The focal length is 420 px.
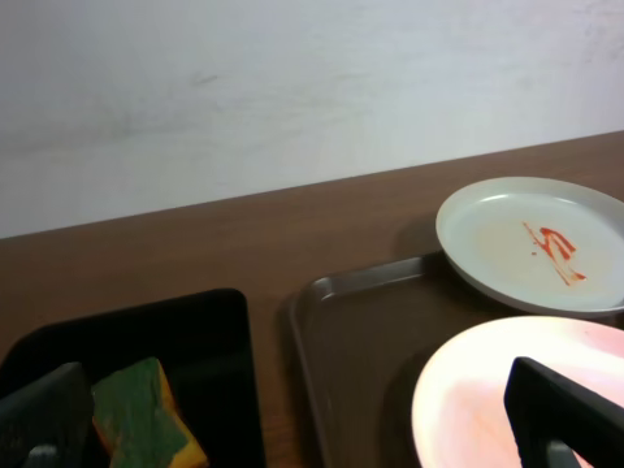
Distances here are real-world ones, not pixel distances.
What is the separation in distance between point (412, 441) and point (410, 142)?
0.474 metres

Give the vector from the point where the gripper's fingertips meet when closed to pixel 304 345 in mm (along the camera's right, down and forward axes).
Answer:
(-3, 56, 245)

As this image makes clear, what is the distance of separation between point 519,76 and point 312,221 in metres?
0.373

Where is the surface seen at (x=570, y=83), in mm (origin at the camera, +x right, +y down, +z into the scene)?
(380, -221, 626)

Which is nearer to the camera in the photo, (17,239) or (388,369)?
(388,369)

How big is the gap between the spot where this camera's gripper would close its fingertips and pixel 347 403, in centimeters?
21.1

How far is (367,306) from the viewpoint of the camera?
373mm

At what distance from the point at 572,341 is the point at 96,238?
1.793 feet

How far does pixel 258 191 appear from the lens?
631 millimetres

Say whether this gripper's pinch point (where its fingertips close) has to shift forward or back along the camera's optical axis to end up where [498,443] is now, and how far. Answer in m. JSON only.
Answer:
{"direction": "forward", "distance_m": 0.153}

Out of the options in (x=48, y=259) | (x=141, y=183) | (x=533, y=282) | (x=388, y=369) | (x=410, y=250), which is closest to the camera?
(x=388, y=369)

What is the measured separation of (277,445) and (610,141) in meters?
0.660

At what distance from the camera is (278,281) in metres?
0.426

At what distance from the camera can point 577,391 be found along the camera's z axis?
0.252 feet

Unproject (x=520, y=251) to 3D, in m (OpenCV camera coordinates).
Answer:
(0.193, 0.016, 0.393)

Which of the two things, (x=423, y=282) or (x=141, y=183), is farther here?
(x=141, y=183)

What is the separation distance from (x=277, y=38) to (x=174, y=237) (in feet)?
0.936

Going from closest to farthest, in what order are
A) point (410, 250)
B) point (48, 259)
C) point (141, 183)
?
point (410, 250), point (48, 259), point (141, 183)

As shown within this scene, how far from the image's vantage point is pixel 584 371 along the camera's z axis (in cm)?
28.3

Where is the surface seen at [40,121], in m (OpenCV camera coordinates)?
(-0.353, -0.147, 0.537)

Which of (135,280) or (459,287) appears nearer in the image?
(459,287)

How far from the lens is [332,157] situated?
0.624 m

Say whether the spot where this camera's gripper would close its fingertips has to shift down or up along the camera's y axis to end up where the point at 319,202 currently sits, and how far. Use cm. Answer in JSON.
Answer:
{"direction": "up", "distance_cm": 7.7}

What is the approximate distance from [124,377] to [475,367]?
245 mm

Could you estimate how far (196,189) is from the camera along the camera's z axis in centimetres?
61.4

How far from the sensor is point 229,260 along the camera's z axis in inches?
18.49

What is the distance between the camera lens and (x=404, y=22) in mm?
549
